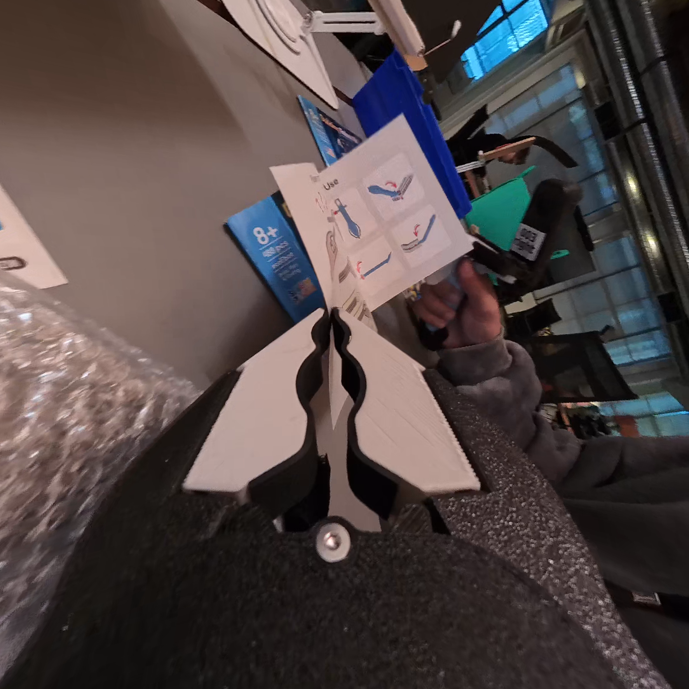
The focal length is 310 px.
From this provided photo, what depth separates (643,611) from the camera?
0.25 meters

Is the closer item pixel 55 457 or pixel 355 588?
pixel 355 588

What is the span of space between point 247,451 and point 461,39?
2.141 ft

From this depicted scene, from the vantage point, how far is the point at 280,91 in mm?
353

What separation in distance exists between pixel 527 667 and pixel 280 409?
0.06 m

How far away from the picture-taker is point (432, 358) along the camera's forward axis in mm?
482

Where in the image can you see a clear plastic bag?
(25, 391)

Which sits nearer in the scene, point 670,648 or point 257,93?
point 670,648

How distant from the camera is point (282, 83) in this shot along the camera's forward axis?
1.198 ft

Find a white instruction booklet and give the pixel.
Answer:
[372,225]

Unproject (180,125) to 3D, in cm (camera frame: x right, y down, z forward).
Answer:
(-11.5, -15.3, 21.4)

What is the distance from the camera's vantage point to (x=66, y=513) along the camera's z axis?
0.08 m

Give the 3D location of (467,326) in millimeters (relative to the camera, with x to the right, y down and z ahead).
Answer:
(144, -22, 369)

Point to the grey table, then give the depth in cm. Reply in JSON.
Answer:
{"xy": [126, 148], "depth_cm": 17.4}

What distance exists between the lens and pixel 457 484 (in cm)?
6.6

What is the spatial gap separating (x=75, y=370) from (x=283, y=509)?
73 millimetres

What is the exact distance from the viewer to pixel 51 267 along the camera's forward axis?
0.13 metres

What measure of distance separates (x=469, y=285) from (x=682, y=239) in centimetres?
633.0

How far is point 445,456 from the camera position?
0.233ft
